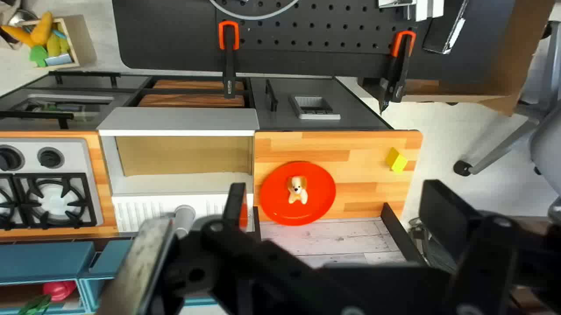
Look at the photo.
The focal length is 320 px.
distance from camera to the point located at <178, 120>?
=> 74.0 centimetres
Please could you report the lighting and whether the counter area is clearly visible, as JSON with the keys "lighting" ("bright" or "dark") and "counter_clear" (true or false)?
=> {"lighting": "bright", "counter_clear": true}
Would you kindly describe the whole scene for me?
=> The photo looks down on a toy kitchen setup with a stovetop, wood-patterned counters and blue units at the lower left. A small dog figurine rests on a red plate on the counter, with a yellow block nearby. Dark gripper parts fill much of the lower foreground, and a dark pegboard panel with clamps runs along the top.
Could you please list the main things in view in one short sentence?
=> In view are a toy stove, a red plate with a small dog figurine, a yellow block, two orange-and-black clamps, a crate of toy vegetables and a black robot gripper.
